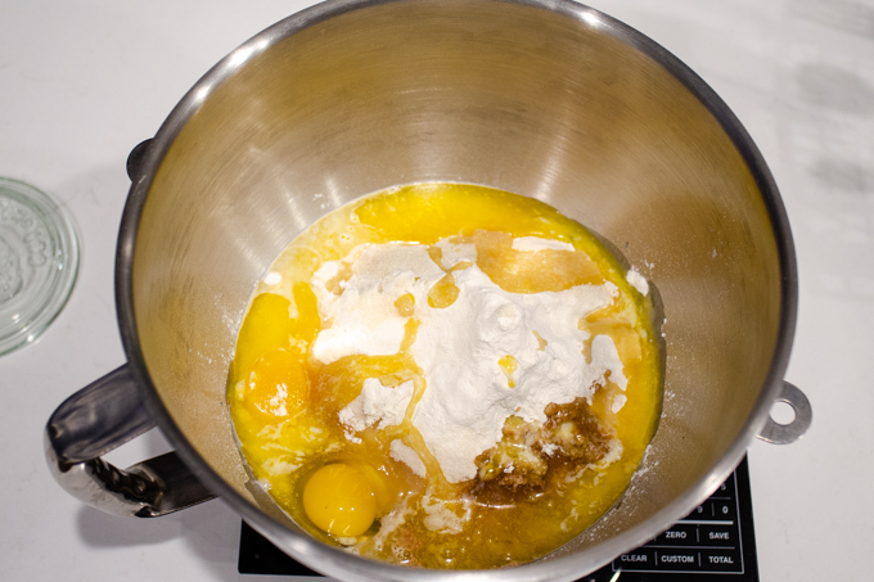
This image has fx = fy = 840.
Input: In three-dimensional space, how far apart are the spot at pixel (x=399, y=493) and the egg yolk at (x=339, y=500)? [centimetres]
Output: 3.0 cm
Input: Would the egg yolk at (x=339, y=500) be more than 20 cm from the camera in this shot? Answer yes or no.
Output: yes
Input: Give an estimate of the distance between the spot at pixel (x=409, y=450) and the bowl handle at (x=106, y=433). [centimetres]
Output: 14.7 cm
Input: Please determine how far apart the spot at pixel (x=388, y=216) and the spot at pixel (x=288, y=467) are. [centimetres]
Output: 14.6 cm
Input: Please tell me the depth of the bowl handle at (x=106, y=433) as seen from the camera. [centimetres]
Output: 29.7 cm
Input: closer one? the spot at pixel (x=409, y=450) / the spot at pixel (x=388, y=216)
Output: the spot at pixel (x=409, y=450)
